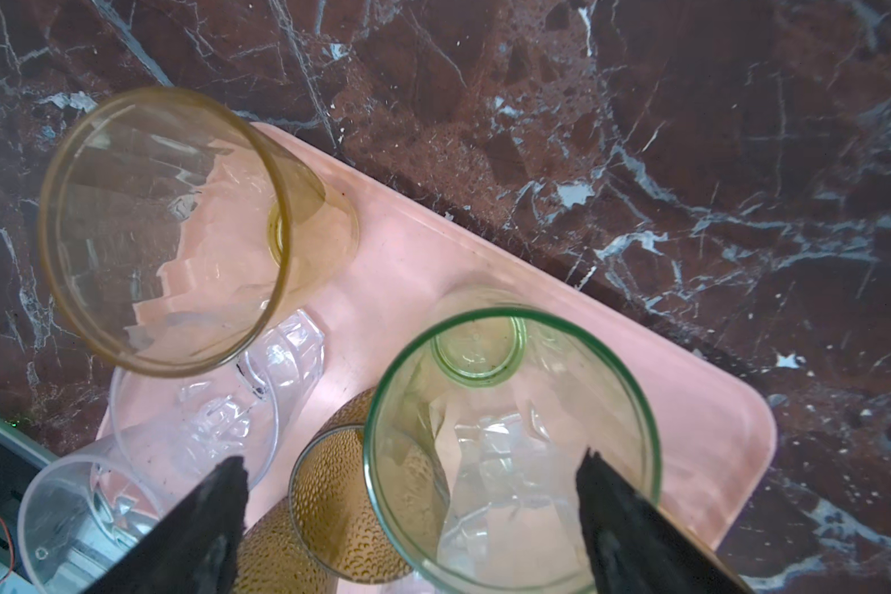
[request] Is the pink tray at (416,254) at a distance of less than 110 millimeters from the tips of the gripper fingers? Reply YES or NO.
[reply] NO.
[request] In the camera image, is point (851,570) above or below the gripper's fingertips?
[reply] Below.
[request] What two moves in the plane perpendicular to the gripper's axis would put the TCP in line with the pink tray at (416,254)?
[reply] 9 millimeters right / 24 millimeters down.
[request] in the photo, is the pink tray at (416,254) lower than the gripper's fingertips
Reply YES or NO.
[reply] NO.
